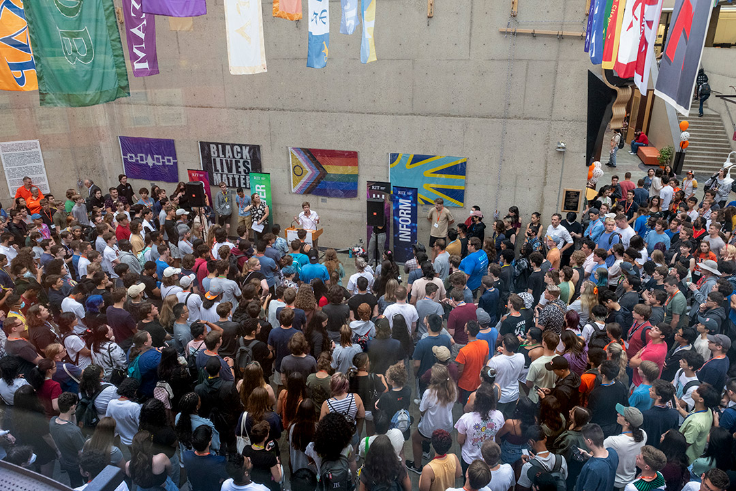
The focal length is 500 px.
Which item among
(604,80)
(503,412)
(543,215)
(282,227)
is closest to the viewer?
(503,412)

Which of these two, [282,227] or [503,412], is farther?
[282,227]

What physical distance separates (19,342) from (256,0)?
600 cm

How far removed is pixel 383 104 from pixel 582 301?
6018mm

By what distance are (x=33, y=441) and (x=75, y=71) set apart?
7335mm

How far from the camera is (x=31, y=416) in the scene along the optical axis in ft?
14.6

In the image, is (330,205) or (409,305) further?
(330,205)

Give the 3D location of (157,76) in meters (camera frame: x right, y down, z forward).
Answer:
(-5.01, -4.02, 11.91)

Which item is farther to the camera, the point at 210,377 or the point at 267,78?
the point at 267,78

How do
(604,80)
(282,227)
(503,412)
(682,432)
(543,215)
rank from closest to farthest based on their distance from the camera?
1. (682,432)
2. (503,412)
3. (604,80)
4. (543,215)
5. (282,227)

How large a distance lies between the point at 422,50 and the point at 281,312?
21.9 feet

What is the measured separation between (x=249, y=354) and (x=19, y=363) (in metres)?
2.18

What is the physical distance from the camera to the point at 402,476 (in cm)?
393

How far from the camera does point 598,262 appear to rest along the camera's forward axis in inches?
286

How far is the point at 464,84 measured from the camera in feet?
32.1

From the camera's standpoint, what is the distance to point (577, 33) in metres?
8.91

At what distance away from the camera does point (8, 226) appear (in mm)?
9492

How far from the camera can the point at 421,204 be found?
1070 cm

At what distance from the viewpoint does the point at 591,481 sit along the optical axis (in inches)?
150

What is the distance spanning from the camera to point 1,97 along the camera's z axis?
11.9m

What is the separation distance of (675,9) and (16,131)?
13.8 m

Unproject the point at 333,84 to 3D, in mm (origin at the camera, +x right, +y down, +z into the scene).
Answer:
(-730, -3419, 10602)

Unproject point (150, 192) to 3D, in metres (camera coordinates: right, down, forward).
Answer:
(-5.54, -1.34, 12.72)
